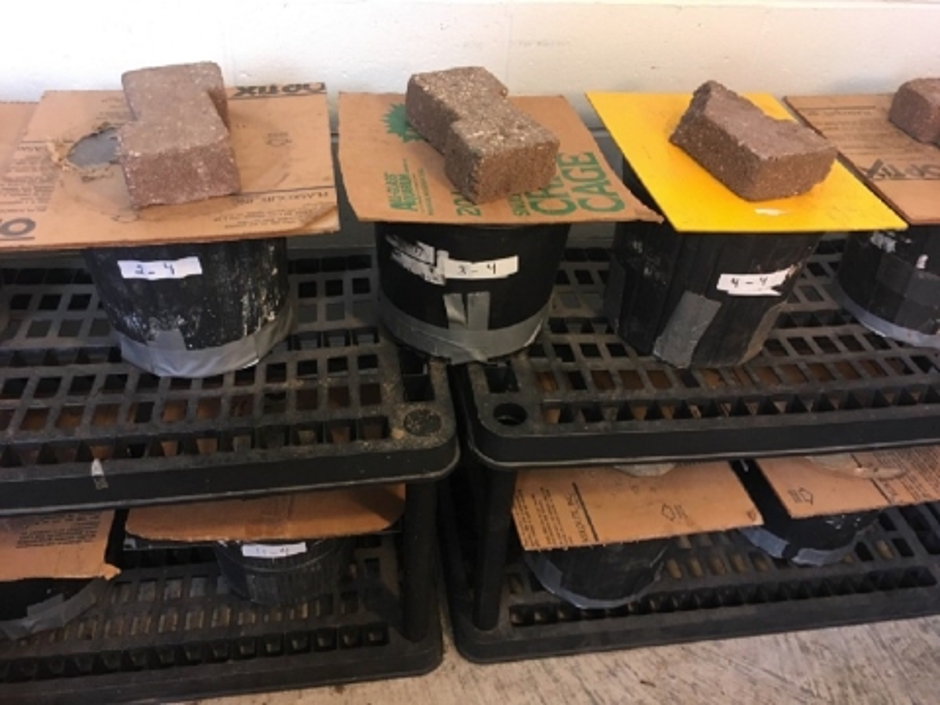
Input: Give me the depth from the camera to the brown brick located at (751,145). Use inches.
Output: 60.3 in
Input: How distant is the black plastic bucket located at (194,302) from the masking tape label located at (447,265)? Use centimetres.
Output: 31.9 cm
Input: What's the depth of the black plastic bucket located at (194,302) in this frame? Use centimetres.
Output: 150.6 cm
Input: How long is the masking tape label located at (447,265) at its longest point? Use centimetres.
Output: 16.2 cm
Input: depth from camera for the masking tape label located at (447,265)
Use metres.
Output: 1.542 m
